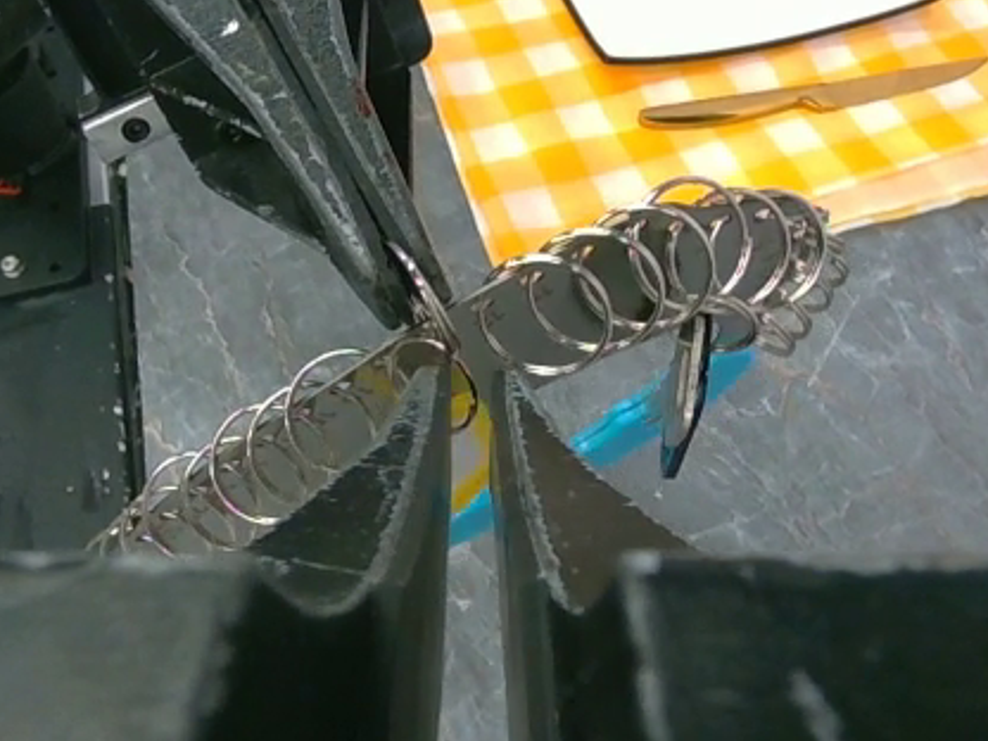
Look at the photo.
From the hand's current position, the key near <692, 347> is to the right.
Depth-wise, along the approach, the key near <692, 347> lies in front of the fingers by 1.1 centimetres.
